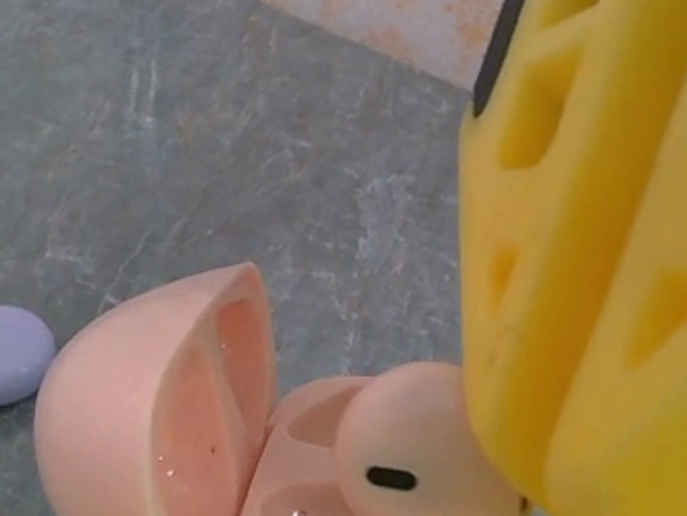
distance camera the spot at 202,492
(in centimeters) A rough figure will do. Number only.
7
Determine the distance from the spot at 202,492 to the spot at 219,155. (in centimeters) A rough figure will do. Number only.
46
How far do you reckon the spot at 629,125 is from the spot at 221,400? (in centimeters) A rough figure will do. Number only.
5
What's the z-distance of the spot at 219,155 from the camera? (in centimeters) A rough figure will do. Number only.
52
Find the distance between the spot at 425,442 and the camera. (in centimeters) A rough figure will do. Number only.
7
